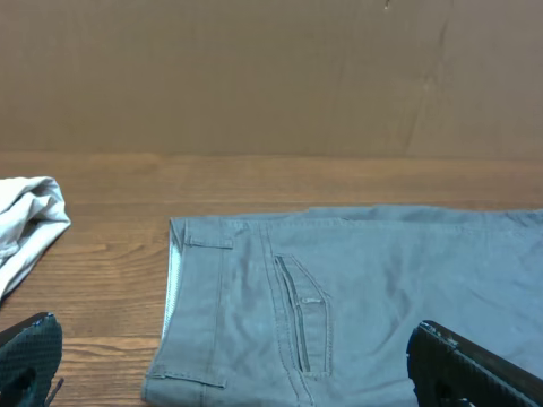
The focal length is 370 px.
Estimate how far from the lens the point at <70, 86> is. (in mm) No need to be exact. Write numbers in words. five hundred eight millimetres
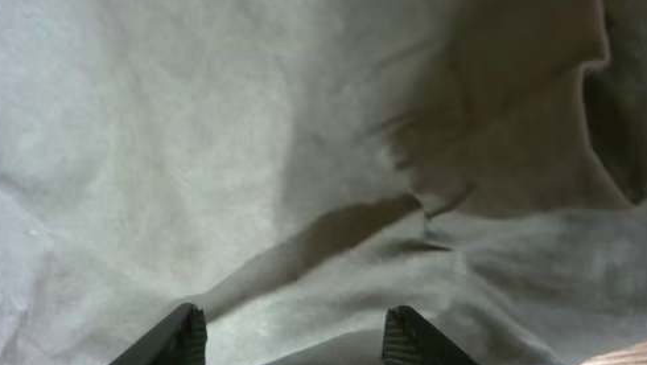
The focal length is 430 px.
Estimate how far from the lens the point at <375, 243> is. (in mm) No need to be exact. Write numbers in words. one hundred thirty-four millimetres
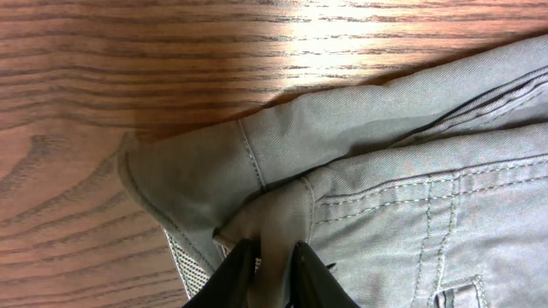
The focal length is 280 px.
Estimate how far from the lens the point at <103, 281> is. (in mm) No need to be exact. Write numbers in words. one hundred nineteen millimetres
